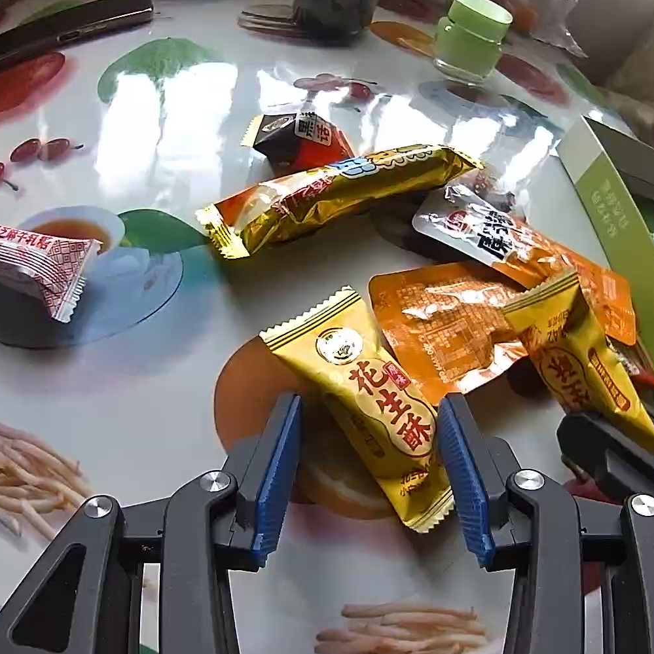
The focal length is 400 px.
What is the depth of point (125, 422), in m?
0.110
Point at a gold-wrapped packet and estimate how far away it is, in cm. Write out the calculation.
Pixel: (331, 345)
Opposite edges: (344, 431), (410, 380)
Size in pixels = √((410 − 344)² + (431 − 380)²) = 83 px
Real size ≈ 2.7 cm
Depth = focal length × real size ÷ size in pixels = 400 × 2.7 ÷ 83 = 13.0 cm
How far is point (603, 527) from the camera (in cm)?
6.4
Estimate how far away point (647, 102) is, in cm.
55.6
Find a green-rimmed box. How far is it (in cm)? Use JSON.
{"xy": [618, 203], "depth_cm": 20.5}
